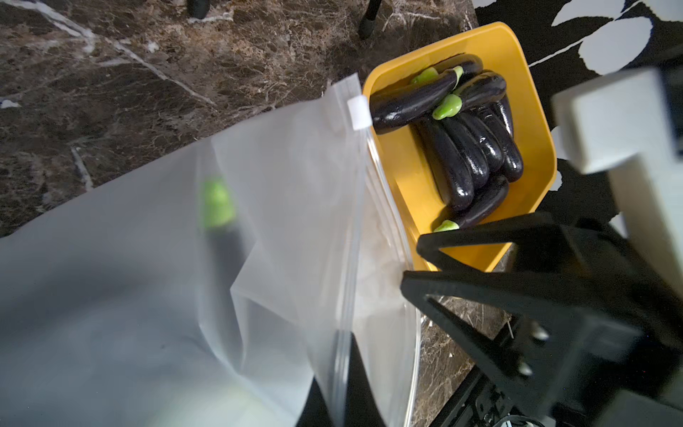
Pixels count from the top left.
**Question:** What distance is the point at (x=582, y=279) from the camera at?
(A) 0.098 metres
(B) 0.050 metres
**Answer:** A

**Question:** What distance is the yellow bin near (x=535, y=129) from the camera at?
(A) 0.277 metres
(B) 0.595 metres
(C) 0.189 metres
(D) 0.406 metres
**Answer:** D

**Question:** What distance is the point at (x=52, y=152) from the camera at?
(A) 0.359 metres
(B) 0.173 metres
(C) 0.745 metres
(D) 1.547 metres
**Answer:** B

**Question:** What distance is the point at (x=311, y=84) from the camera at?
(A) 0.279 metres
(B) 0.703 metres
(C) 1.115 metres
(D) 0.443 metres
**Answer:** A

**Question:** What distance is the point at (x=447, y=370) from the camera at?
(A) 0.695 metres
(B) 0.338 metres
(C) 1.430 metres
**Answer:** B

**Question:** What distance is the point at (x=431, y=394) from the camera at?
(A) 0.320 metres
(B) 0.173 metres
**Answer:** A

